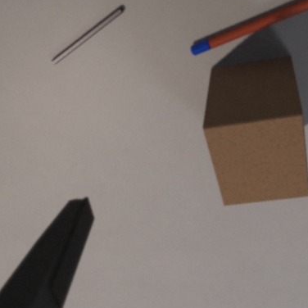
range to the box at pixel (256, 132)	23.8 cm
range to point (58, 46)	32.0 cm
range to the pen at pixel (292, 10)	26.1 cm
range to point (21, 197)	43.2 cm
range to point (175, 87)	32.3 cm
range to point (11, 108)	36.5 cm
